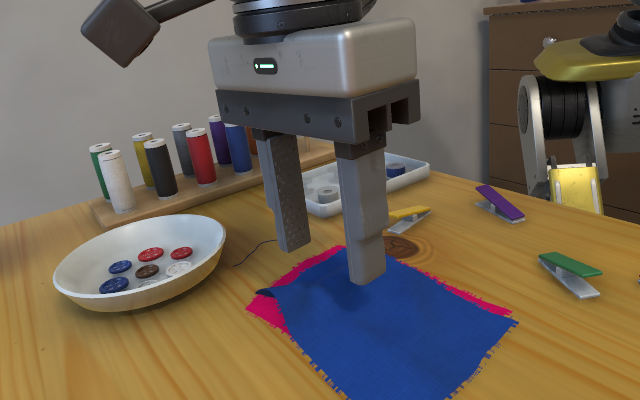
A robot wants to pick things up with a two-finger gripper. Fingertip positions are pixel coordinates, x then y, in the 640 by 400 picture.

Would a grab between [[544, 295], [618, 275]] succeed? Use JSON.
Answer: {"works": true}

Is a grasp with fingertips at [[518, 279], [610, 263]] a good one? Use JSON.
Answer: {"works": true}

